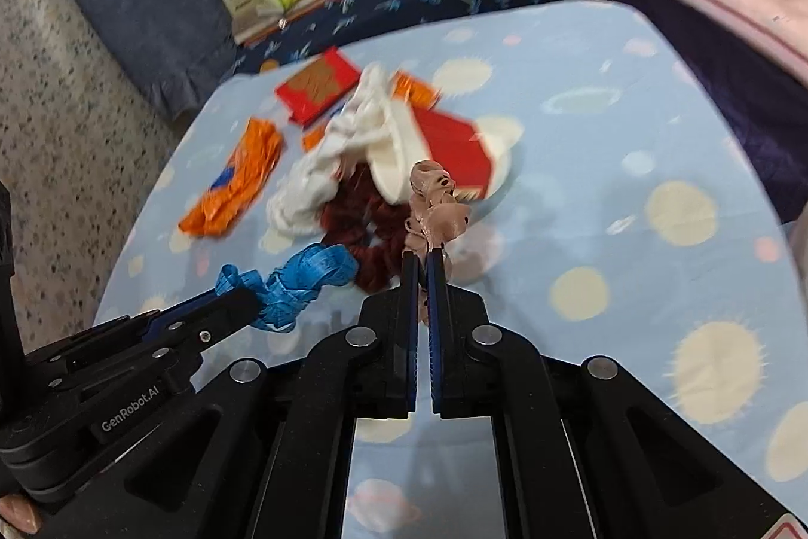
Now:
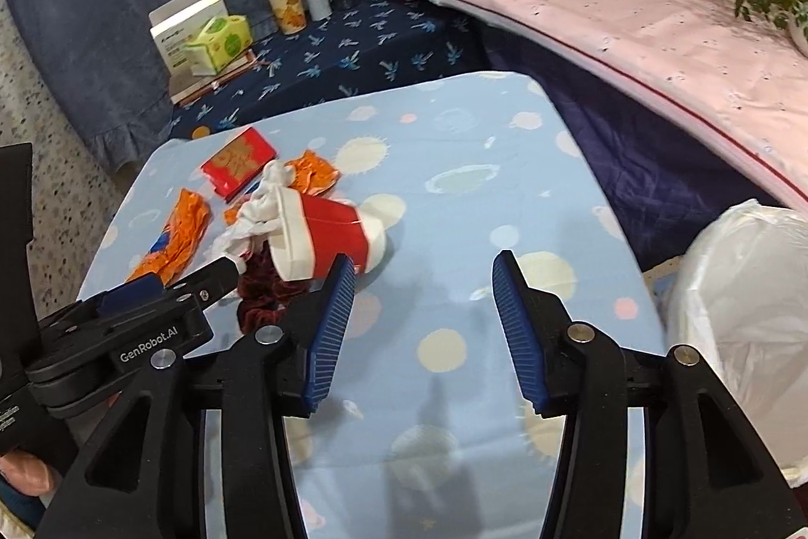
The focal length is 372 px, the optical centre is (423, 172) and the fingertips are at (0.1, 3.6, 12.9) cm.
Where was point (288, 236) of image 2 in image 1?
[401, 144]
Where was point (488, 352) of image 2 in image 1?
[633, 296]
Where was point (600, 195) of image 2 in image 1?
[726, 129]
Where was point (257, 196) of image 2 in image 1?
[353, 106]
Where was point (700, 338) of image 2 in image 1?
out of view
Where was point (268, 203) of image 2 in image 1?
[370, 109]
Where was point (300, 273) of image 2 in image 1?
[412, 193]
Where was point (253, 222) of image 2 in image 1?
[348, 136]
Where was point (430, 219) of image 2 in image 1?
[553, 141]
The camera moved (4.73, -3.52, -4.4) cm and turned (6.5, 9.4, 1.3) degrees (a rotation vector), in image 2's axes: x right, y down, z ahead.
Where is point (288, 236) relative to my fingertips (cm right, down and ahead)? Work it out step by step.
Match in image 1: (401, 144)
Lens distortion: too large to triangulate
Depth ≈ 24.0 cm
Right of the camera ≈ -9.2 cm
Down from the camera ≈ 4.4 cm
Offset = (right, down, depth) - fingertips = (-9.2, 4.4, 24.0) - (0.1, 3.6, 12.9) = (-9.3, 0.8, 11.1) cm
If I closed now, would that point be between the fingertips? no
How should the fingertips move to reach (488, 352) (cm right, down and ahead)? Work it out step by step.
Match in image 1: (633, 296)
Lens distortion: too large to triangulate
Depth ≈ 23.3 cm
Right of the camera ≈ 4.5 cm
Down from the camera ≈ 12.5 cm
Offset = (right, down, depth) - fingertips = (4.5, 12.5, 23.3) - (0.1, 3.6, 12.9) = (4.4, 8.9, 10.4) cm
If I closed now, would that point be between the fingertips? no
